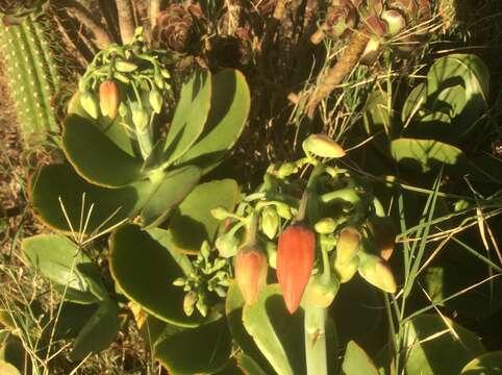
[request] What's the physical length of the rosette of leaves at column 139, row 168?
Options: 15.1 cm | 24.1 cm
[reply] 24.1 cm
